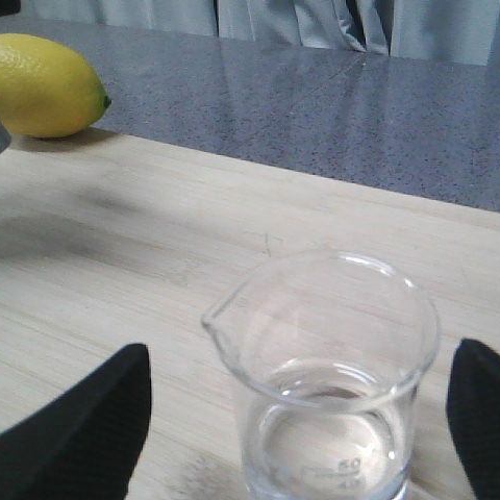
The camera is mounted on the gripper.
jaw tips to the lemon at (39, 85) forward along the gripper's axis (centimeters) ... 22
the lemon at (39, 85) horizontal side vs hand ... left
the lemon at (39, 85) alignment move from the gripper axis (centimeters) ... 16 to the left, 5 up
